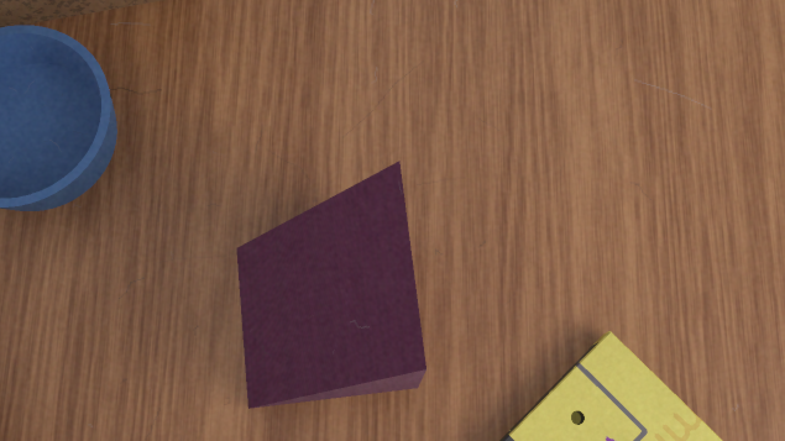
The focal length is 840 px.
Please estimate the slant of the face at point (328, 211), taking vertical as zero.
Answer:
37 deg
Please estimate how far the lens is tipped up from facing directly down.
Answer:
15 deg
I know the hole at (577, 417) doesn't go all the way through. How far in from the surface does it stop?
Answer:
0.6 centimeters
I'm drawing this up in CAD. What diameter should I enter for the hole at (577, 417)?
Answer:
0.5 centimeters
